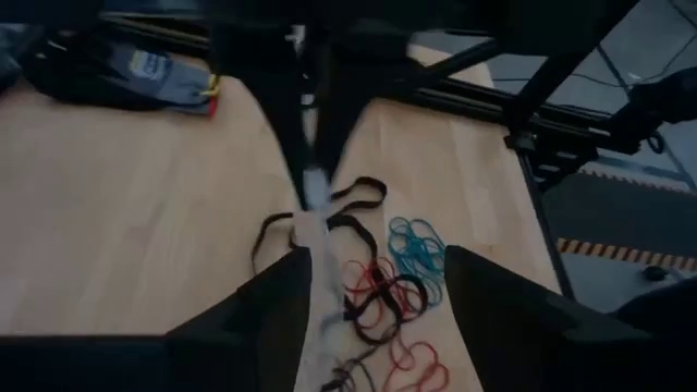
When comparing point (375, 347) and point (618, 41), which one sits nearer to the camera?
point (375, 347)

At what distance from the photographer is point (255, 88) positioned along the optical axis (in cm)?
12.4

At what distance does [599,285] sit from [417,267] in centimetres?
144.1

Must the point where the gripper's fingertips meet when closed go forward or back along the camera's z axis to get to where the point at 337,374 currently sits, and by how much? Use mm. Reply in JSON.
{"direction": "forward", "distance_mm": 232}

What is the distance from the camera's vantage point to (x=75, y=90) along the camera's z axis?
42.7 cm

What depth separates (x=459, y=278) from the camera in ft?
0.313

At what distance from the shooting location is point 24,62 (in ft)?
1.398

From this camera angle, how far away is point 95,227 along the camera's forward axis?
0.359 meters

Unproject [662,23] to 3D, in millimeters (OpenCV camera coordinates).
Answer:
(2965, -1671, 3322)

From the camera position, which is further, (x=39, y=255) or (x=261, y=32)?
(x=39, y=255)

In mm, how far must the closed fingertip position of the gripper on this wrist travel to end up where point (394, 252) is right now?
326

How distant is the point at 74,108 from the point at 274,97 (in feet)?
1.439

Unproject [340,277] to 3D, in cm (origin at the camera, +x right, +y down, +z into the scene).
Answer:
(-1.1, 8.5, 38.6)

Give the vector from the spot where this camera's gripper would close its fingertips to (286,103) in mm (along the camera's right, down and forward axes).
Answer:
(-34, -55, 22)

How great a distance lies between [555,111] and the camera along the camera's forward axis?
65.4cm

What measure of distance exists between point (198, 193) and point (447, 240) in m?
0.313

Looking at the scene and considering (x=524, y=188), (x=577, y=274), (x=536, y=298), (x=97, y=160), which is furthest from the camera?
(x=577, y=274)

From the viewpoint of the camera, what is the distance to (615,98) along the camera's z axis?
235.2 centimetres

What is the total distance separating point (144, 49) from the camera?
1.598 ft

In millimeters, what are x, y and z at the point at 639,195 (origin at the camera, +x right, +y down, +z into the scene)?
(1486, -19, 1791)

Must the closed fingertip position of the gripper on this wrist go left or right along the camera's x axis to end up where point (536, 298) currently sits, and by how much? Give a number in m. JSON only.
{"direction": "right", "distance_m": 0.027}

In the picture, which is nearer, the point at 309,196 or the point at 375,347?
the point at 309,196

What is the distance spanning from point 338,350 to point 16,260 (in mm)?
313

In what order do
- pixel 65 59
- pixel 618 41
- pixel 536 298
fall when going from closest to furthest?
1. pixel 536 298
2. pixel 65 59
3. pixel 618 41

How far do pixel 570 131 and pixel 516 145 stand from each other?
0.130 m

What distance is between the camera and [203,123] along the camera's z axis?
46.6 cm

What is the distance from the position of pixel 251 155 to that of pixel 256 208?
8.1cm
